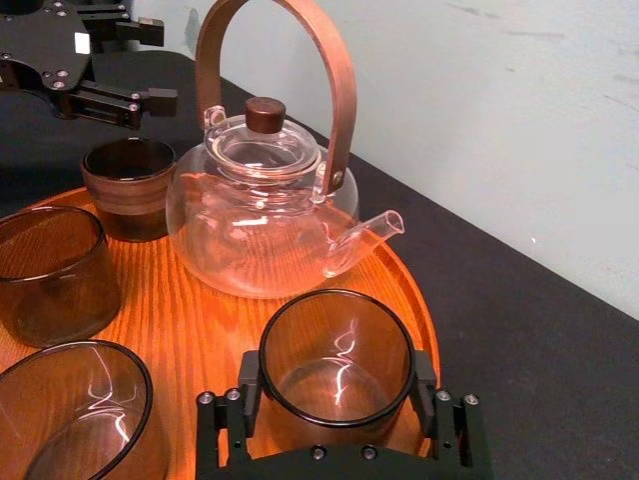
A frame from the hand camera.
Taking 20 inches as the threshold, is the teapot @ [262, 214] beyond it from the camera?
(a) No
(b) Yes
(a) No
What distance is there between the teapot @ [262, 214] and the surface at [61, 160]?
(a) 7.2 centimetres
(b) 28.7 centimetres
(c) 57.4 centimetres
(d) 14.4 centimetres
(b) 28.7 centimetres
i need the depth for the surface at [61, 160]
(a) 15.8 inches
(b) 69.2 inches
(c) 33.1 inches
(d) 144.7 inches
(a) 15.8 inches
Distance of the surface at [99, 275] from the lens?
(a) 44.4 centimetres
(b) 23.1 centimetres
(b) 23.1 centimetres
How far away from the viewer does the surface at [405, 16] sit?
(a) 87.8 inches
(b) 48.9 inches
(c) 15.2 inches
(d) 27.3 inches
(c) 15.2 inches
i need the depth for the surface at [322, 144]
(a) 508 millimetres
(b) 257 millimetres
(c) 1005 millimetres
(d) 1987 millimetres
(a) 508 millimetres
